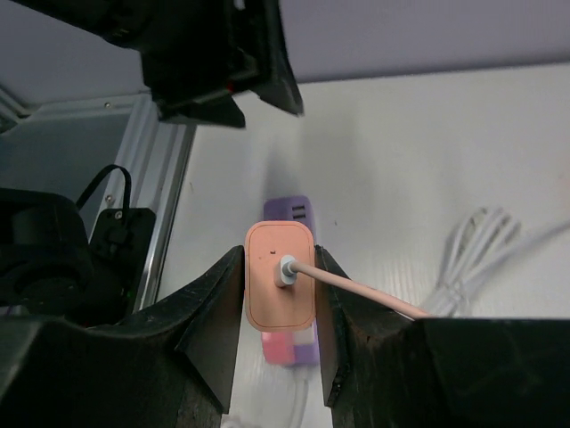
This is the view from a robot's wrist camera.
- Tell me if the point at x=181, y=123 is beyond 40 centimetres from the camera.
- No.
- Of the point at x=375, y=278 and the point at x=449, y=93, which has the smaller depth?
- The point at x=375, y=278.
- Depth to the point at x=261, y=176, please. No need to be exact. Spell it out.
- Forty-two centimetres.
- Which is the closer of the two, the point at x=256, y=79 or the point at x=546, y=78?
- The point at x=256, y=79.
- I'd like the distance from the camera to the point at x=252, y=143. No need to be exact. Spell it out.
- Forty-four centimetres.
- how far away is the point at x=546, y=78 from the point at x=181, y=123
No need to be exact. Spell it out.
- Forty-two centimetres.
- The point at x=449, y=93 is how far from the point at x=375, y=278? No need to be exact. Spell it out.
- Twenty-five centimetres.
